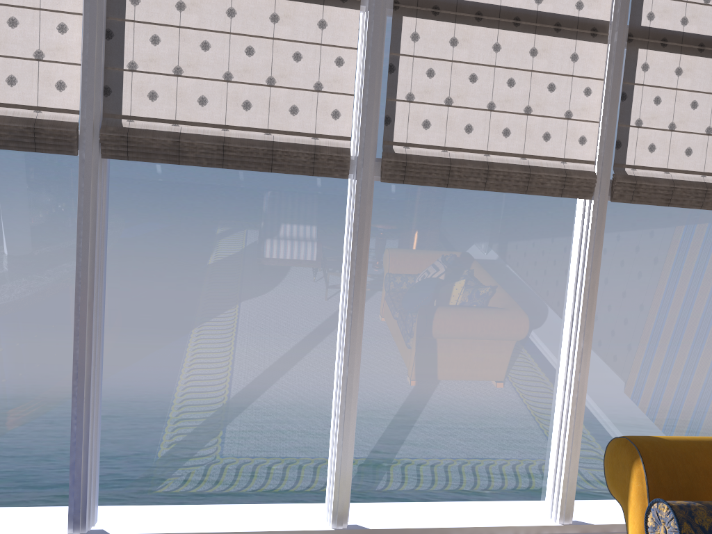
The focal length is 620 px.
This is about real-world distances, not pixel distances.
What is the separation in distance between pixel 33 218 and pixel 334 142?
2262cm

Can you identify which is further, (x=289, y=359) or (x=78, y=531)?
(x=289, y=359)

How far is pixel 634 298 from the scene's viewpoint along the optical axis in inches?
1049

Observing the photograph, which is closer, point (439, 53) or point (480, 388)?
point (439, 53)

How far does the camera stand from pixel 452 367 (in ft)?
85.6

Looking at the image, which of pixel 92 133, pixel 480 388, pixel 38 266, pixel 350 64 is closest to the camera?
pixel 92 133

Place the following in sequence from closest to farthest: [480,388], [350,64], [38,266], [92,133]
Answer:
[92,133] → [350,64] → [38,266] → [480,388]

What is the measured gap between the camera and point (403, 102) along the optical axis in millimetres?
3601

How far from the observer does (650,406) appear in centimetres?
2605

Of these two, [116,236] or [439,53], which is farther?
[116,236]

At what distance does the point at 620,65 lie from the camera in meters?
3.79

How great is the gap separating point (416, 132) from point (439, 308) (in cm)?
2298

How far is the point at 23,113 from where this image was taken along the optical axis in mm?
3246

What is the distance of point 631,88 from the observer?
385 cm

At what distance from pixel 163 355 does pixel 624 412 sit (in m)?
19.0

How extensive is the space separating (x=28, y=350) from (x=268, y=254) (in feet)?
30.6

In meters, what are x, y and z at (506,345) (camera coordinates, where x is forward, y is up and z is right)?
(26.32, -3.09, 5.86)

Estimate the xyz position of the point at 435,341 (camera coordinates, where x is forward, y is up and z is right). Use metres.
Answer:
(26.10, -2.86, 2.81)

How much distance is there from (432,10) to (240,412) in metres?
22.3

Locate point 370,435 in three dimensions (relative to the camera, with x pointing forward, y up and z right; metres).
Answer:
(25.25, -6.63, 0.07)

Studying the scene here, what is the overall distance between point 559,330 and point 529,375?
232 centimetres

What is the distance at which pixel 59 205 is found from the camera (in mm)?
23065

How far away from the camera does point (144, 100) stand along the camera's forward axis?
11.0 feet
